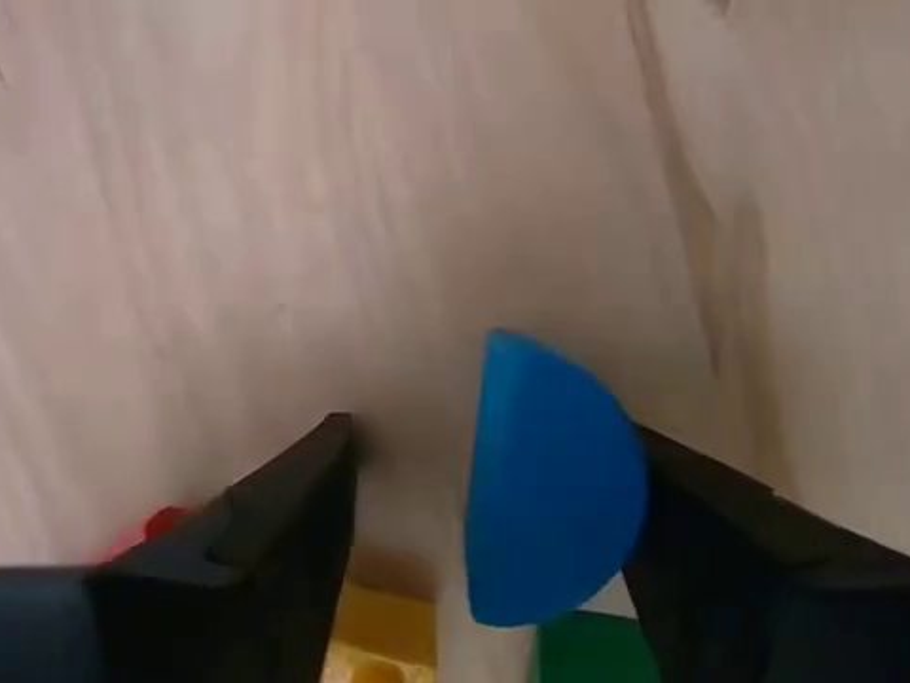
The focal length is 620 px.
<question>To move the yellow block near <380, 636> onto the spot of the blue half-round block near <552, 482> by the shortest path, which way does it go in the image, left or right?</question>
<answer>right</answer>
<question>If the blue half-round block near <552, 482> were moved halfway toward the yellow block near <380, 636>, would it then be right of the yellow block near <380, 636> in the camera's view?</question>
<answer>yes</answer>
